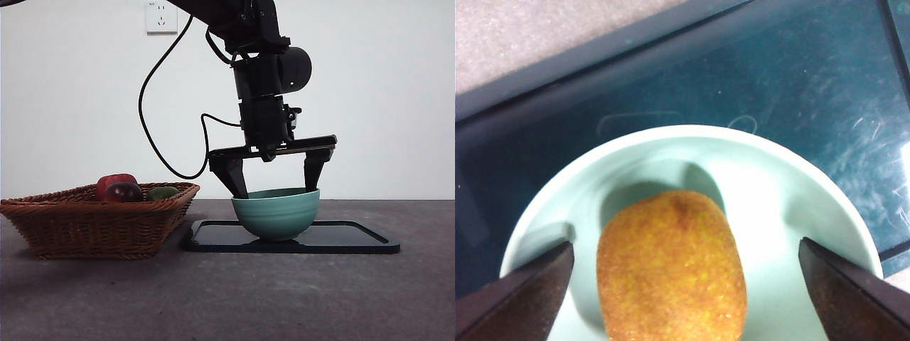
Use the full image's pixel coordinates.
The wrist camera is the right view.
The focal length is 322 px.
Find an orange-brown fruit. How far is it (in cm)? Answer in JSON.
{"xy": [672, 267], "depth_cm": 10.8}
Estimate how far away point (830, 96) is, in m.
0.159
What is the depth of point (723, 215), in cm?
12.9
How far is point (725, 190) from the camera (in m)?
0.144
